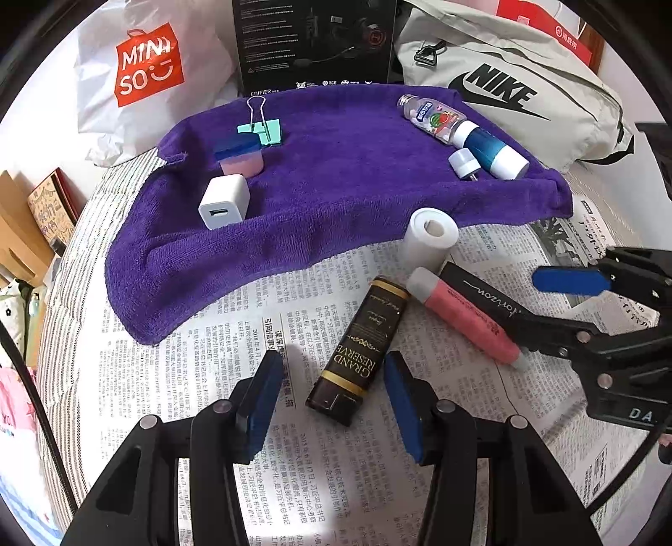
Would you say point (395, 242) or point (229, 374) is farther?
point (395, 242)

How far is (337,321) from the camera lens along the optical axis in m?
0.136

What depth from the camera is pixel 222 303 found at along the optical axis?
0.459 ft

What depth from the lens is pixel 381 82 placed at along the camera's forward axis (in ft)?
0.933

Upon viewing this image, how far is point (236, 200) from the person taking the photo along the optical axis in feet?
0.470

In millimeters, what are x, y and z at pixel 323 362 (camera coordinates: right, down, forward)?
(-4, 35, 125)

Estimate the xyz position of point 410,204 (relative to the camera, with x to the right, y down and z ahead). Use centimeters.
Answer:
(4.4, -4.9, 13.4)

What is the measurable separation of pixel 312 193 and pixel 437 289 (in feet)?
0.359

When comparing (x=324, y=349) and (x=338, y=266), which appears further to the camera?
(x=338, y=266)

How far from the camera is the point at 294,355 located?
0.417 ft

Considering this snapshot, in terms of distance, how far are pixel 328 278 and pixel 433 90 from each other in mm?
301

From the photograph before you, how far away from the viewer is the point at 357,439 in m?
0.105

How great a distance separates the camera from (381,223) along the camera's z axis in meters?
0.139

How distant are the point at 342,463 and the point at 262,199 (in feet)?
0.563

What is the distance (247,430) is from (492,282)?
16.1cm

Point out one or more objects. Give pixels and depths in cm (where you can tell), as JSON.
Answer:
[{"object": "pink tube", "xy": [466, 321], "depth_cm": 11.9}, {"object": "newspaper", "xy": [219, 378], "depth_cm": 12.0}, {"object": "Miniso bag", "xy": [147, 63]}, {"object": "small white USB light", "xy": [462, 162], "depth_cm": 17.4}, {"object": "pink-and-blue jar", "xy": [240, 156], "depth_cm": 16.5}, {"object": "white charger", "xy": [223, 202], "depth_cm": 13.9}]

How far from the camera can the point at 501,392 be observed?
4.42 inches

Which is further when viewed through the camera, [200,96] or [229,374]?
[200,96]
